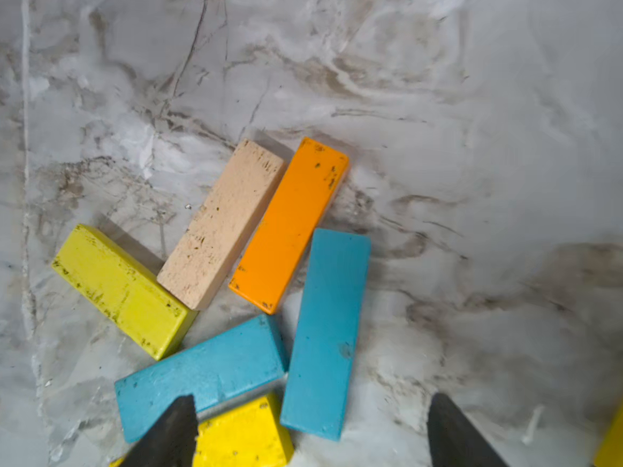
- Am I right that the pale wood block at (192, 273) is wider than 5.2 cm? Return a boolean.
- False
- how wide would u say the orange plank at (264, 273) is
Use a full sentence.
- The orange plank at (264, 273) has a width of 2.7 cm.
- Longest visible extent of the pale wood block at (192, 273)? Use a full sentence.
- The longest side of the pale wood block at (192, 273) is approximately 8.9 cm.
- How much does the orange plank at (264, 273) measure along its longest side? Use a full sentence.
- A ruler laid along the orange plank at (264, 273) would read about 8.6 cm.
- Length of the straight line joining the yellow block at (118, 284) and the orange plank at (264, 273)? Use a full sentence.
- Measured point to point, the yellow block at (118, 284) and the orange plank at (264, 273) are 8.5 cm apart.
